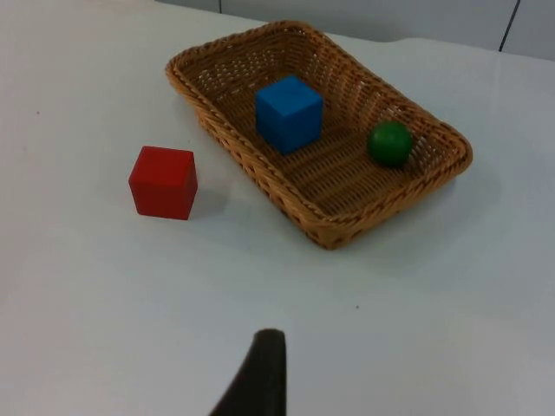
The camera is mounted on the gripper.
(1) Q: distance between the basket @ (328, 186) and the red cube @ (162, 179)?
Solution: about 15.8 cm
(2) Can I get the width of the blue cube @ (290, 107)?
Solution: about 7.7 cm
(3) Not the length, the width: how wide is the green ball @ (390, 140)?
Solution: about 4.3 cm
